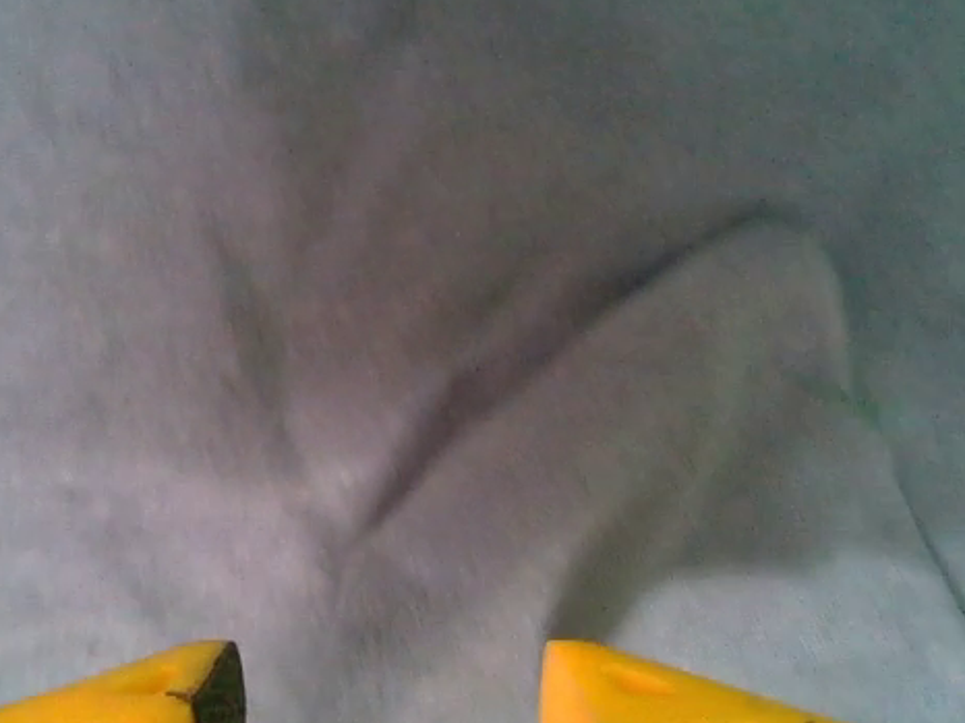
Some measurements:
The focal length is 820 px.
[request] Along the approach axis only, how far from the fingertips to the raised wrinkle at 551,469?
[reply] 2 centimeters along the approach axis.
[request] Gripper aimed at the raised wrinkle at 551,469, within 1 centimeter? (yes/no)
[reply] no
